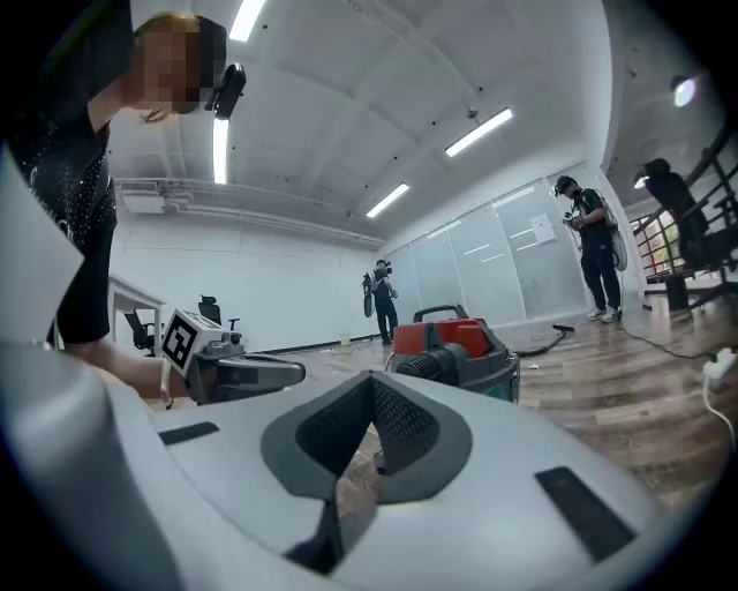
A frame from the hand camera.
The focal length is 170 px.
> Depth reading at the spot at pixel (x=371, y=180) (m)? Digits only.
4.01
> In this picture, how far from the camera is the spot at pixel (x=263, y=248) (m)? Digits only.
3.66
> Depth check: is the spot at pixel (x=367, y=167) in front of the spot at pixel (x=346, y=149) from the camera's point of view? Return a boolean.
false
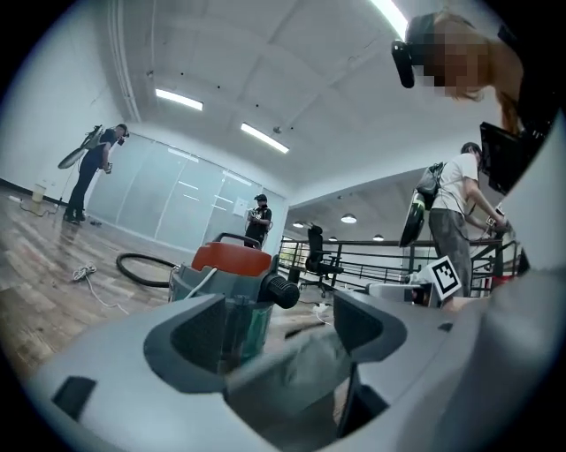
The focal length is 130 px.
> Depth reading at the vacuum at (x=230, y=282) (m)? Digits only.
0.26
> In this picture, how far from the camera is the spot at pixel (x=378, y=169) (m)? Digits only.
2.24
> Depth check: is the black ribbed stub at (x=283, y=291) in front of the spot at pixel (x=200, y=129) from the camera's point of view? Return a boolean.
true
